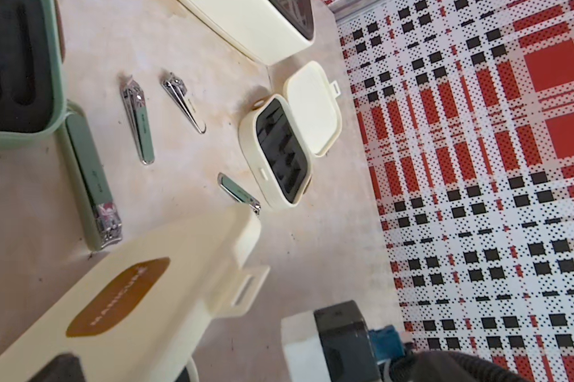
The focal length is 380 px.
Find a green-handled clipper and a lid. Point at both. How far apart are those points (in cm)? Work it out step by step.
Green-handled clipper: at (99, 215), depth ~ 22.5 cm
Lid: at (311, 95), depth ~ 51.6 cm
Offset in the image plane ~ 20.8 cm
Depth offset = 51.6 - 22.5 = 29.1 cm
Straight-line distance = sqrt(offset in the image plane**2 + depth offset**2) = sqrt(20.8**2 + 29.1**2) = 35.8 cm
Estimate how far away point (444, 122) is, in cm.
75.6
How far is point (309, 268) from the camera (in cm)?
45.3
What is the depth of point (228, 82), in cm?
40.4
